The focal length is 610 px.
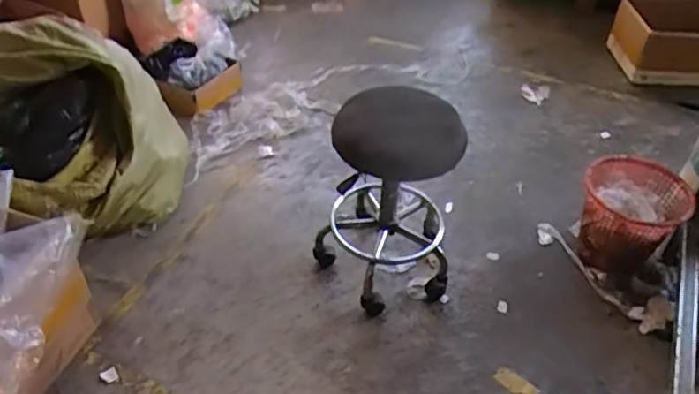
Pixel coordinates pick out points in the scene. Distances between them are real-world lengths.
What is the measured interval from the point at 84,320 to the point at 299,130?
905 millimetres

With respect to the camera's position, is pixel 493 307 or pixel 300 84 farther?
pixel 300 84

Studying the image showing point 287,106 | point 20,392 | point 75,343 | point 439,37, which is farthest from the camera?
point 439,37

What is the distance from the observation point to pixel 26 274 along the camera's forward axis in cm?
119.8

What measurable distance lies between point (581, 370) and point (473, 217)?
536mm

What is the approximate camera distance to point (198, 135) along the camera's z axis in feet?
6.003

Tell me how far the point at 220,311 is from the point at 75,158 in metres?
0.499

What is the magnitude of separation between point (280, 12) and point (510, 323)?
1602mm

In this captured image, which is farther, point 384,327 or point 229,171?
point 229,171

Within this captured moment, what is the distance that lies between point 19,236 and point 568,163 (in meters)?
1.534

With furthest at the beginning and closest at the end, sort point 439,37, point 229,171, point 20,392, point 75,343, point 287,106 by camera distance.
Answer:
point 439,37, point 287,106, point 229,171, point 75,343, point 20,392

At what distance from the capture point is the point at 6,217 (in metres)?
1.258

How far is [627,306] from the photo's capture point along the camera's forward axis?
160.1cm

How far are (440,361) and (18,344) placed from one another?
917 millimetres

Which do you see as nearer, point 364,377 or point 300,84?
point 364,377

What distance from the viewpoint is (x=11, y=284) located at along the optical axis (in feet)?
3.884

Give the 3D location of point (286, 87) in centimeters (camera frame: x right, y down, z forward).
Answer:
(-22.2, -38.6, 213.4)

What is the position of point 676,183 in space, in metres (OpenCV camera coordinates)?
(0.907, -0.038, 1.686)

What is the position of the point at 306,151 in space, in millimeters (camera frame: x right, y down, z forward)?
(-137, -146, 1946)

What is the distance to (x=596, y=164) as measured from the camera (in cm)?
171.6

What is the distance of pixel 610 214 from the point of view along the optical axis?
5.140ft

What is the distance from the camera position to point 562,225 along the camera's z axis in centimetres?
181.3

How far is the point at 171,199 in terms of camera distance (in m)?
1.656
